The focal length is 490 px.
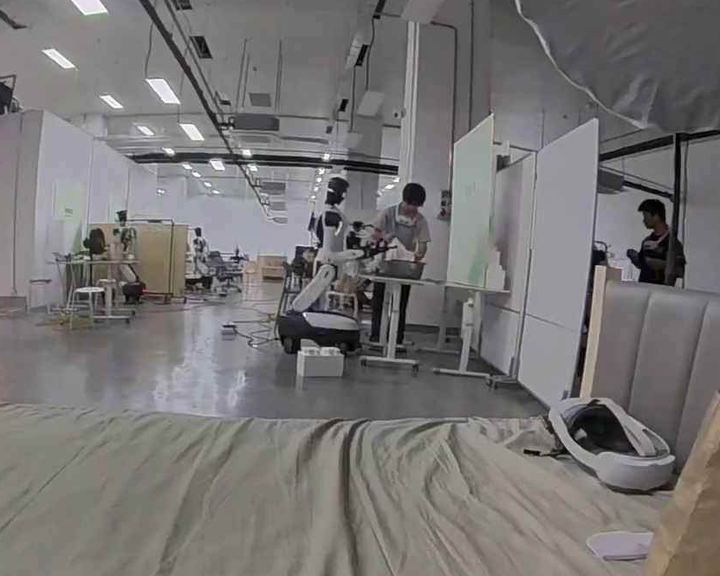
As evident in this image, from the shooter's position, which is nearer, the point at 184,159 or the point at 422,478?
the point at 422,478

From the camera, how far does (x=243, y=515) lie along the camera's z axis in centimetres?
56.7

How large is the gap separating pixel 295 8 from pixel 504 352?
5.395 meters

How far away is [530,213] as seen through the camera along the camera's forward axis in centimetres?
351.4

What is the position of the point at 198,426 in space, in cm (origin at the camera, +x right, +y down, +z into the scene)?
(-30.8, 25.9, 87.9)

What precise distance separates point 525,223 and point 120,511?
3.535 m

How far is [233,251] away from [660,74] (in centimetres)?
645.8

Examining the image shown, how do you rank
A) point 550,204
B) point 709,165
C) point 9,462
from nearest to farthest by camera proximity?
point 9,462 < point 550,204 < point 709,165

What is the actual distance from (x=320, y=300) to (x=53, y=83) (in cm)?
559.4

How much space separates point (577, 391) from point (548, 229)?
111.5cm

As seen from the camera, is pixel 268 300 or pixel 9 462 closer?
pixel 9 462

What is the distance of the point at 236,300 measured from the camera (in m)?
6.511

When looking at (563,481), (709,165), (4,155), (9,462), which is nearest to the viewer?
(9,462)

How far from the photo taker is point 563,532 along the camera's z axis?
575 mm

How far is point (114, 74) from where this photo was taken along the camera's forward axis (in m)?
6.562

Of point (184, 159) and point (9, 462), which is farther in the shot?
point (184, 159)

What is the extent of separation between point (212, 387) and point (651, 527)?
9.585ft

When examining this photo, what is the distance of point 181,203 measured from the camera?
7.038 m

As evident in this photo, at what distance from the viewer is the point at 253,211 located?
7.108 metres

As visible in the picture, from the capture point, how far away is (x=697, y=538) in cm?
35.5

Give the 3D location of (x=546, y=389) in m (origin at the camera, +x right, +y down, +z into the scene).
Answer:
(1.188, 0.600, 2.948)

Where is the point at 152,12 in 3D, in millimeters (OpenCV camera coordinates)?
(-2174, -3197, 4744)

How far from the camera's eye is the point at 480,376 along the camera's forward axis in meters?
3.818
